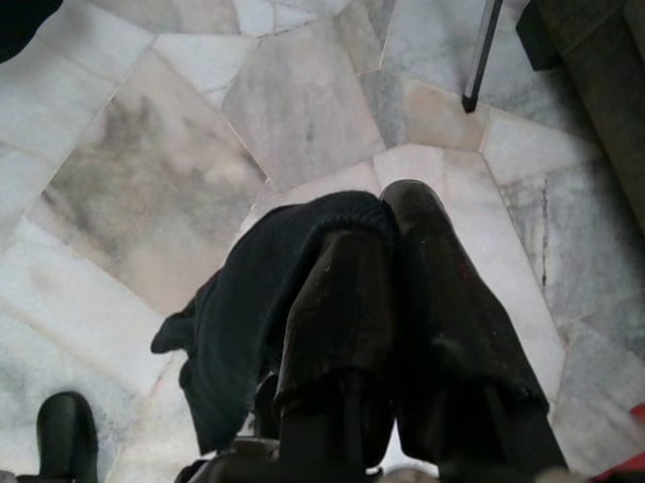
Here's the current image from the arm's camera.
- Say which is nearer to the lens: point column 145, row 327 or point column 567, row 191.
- Point column 145, row 327
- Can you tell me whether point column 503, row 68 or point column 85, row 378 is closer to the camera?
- Point column 85, row 378
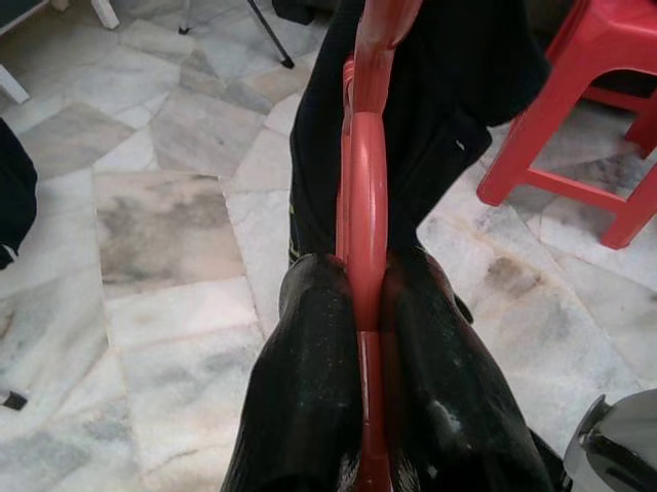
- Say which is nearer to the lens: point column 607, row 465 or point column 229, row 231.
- Point column 607, row 465
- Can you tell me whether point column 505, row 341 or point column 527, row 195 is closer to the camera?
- Point column 505, row 341
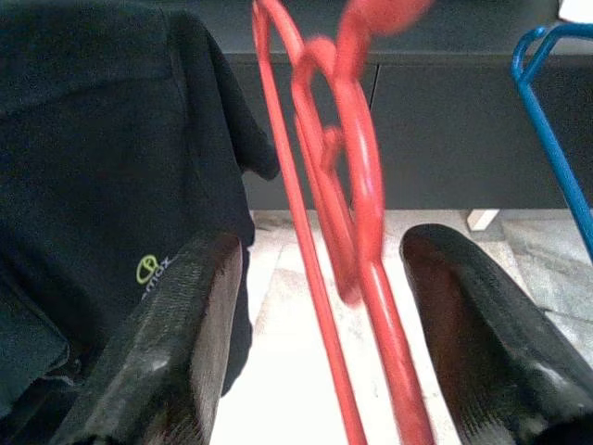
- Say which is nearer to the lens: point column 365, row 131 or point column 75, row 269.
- Point column 365, row 131
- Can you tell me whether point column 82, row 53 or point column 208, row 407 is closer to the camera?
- Point column 208, row 407
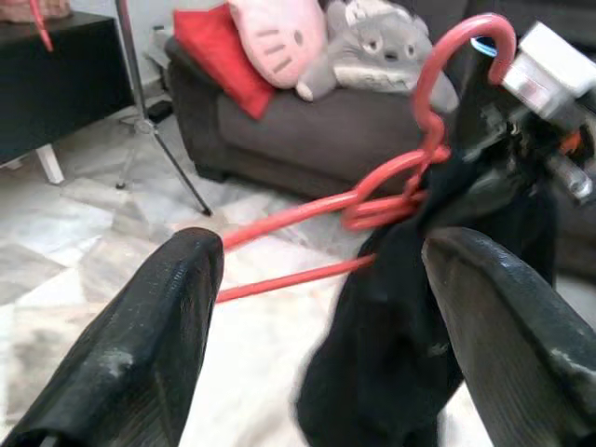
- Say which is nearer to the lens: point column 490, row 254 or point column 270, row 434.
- Point column 490, row 254
